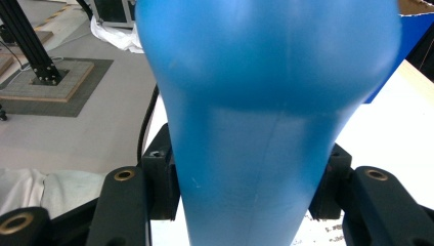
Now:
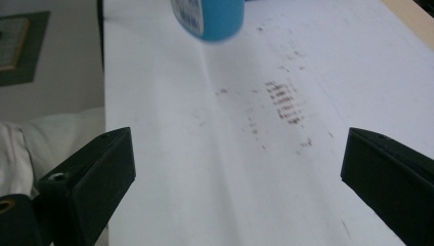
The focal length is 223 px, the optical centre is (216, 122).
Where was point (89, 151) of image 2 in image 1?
on the gripper
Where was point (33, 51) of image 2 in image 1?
[87, 90]
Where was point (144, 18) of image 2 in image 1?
hidden
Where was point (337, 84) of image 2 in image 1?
hidden
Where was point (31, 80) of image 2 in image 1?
[76, 115]
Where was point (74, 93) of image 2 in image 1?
[107, 136]
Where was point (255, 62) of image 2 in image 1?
hidden
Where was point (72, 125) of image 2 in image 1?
[94, 189]
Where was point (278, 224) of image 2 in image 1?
out of view
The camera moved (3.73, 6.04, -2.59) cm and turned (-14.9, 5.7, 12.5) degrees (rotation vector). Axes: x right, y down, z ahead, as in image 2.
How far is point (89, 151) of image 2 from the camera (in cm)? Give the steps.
Match in image 1: it moves with the camera, so can't triangulate
Depth by eye ≈ 7.4 cm
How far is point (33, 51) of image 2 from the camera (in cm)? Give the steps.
Match in image 1: (87, 90)
Lens distortion: small
Without the rotation = (87, 90) rotated by (14.9, -5.7, -12.5) degrees = (35, 59)
Disparity in y = 59 − 51 = 8 px, too small to triangulate
Depth by eye ≈ 126.0 cm
